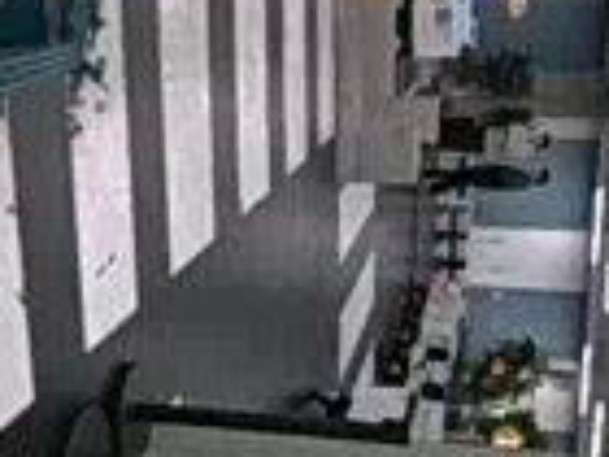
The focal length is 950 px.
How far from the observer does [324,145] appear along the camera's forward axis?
6.210 meters

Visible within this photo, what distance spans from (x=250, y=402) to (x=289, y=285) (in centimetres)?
96.1

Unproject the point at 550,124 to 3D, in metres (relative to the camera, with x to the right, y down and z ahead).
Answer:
(3.658, -1.572, 14.852)

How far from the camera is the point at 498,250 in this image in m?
15.305

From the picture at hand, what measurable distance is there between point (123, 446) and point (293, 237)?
2625mm

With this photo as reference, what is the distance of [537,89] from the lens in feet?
48.530

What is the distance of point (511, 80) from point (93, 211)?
1280.1cm

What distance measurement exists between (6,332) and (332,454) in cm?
136.3

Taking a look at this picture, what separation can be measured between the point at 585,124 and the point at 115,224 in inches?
508.98

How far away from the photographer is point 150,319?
10.435 feet

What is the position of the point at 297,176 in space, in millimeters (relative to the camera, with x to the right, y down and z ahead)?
(-53, -295, 5429)

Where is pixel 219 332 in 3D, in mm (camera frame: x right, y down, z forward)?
(-372, 450, 4036)

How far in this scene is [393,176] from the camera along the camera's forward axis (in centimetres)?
680.4

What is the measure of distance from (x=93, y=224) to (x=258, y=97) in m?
1.942

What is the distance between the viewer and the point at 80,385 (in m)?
2.640

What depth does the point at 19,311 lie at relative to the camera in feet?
7.452

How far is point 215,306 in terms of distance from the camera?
396.7 centimetres

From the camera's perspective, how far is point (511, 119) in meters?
14.371
